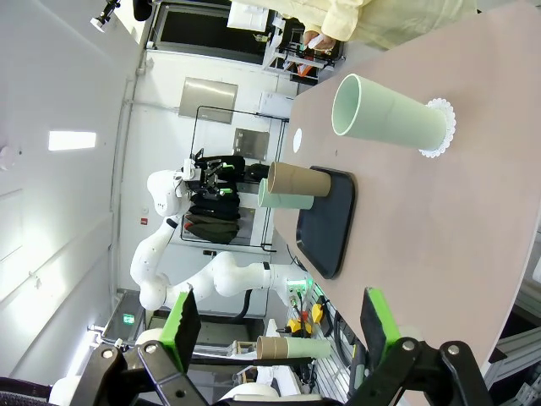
In the comparison between the surface at <27, 210> and the surface at <423, 198>, the closer to the camera is the surface at <423, 198>.
The depth at the surface at <90, 200> is 3.26m.
From the lens, the surface at <106, 81> is about 3.01m away.
A straight line from the surface at <254, 56> to the surface at <106, 81> would be 2.29m long.
